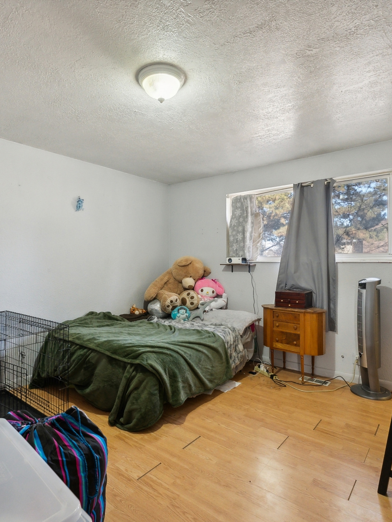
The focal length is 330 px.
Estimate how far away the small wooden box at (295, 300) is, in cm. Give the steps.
Opposite edges: (275, 298), (312, 299)
True span ~ 38.1 cm
Span in the image = sqrt((312 - 275)**2 + (299 - 298)**2) = 37 px
Depth = focal length * true span / span in the image = 330 * 38.1 / 37 = 339.8 cm
